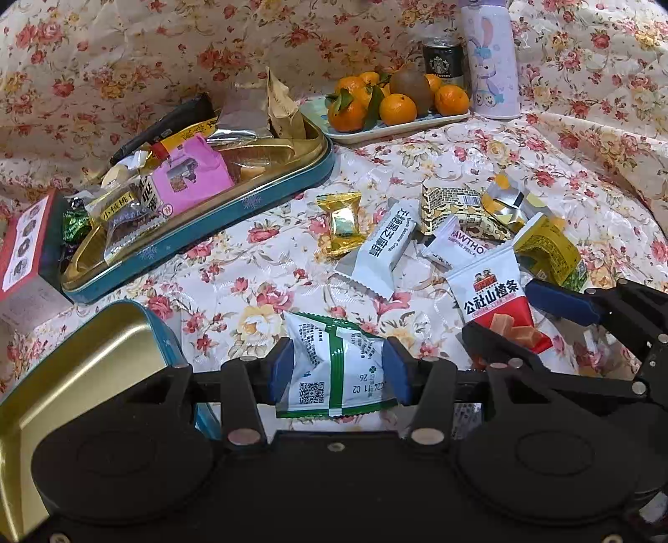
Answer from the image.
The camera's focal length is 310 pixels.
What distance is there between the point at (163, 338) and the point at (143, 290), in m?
0.085 metres
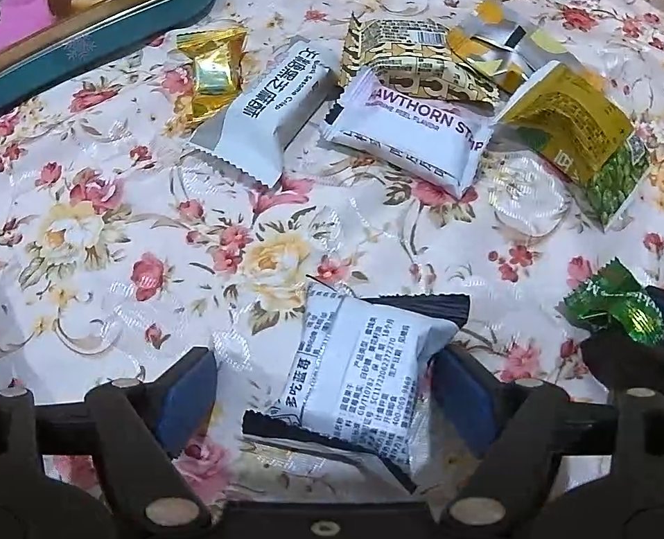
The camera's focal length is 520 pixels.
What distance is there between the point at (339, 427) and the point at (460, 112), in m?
0.144 metres
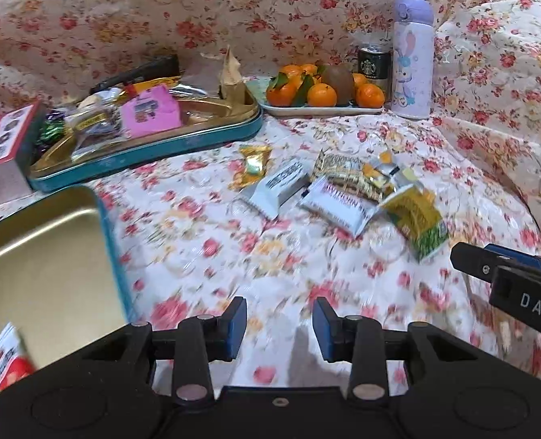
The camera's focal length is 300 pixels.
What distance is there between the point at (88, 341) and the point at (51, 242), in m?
0.120 metres
